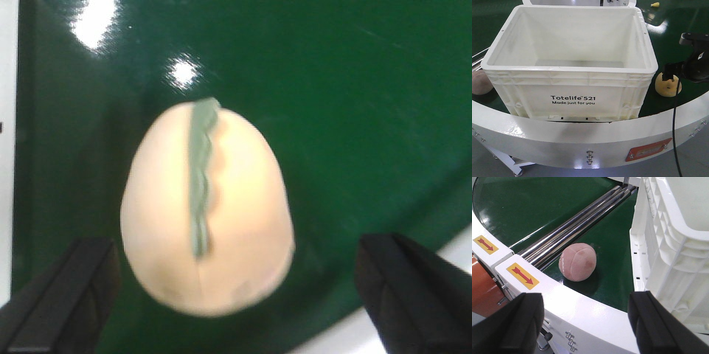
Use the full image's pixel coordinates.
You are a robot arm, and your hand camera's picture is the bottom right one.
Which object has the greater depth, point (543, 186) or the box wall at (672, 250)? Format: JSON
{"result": "point (543, 186)"}

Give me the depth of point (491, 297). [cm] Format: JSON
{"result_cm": 47.7}

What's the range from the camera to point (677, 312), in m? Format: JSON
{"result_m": 0.279}

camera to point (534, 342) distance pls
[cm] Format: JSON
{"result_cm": 9.3}

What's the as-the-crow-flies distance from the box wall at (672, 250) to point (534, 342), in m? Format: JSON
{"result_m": 0.176}

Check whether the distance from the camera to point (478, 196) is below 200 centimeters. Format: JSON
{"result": true}

